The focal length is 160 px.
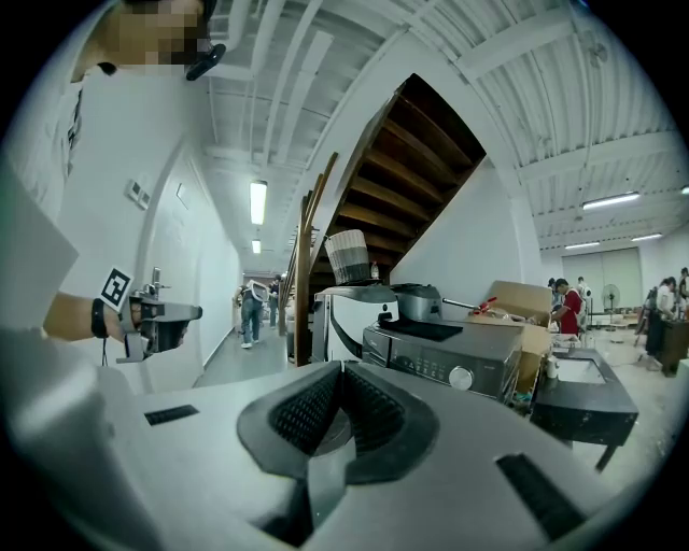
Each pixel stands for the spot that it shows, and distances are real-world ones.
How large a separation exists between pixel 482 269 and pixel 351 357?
1617 mm

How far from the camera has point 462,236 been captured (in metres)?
1.599

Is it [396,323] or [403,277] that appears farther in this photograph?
[403,277]

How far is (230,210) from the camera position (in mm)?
2316

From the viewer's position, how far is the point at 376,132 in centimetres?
95.1

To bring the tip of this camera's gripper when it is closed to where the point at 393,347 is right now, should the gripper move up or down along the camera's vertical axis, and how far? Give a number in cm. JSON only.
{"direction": "down", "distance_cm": 20.1}

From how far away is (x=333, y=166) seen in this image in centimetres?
147.4

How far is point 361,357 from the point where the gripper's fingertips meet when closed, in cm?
103.3

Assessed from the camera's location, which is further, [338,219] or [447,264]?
[447,264]

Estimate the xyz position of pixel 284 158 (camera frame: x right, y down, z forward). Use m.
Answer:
(-0.600, -1.220, 1.352)

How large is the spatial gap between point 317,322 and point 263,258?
361.6cm

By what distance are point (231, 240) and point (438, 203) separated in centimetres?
409.0

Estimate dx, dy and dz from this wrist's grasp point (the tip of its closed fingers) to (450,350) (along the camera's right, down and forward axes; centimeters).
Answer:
(31.7, 15.2, 30.0)

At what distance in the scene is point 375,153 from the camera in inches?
45.91

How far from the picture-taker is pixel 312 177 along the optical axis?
1.730 m

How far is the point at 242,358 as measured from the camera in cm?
211.3

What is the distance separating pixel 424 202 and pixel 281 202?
219.5 cm

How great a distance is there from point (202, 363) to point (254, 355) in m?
0.898

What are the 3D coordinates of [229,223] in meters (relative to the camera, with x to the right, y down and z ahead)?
(-2.179, -1.087, 2.623)

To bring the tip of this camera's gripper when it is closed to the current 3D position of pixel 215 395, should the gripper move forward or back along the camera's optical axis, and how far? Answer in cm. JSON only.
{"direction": "back", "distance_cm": 5.9}

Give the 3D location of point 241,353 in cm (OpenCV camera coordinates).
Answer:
(-170.8, 121.2, 230.6)

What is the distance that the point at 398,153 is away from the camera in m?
1.204

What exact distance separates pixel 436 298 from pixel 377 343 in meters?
1.223

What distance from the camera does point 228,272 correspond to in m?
3.111

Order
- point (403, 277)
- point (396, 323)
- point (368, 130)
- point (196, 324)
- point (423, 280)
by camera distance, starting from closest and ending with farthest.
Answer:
point (396, 323) < point (368, 130) < point (196, 324) < point (423, 280) < point (403, 277)

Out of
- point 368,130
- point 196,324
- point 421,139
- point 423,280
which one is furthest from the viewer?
point 423,280

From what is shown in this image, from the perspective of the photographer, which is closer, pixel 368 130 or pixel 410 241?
pixel 368 130
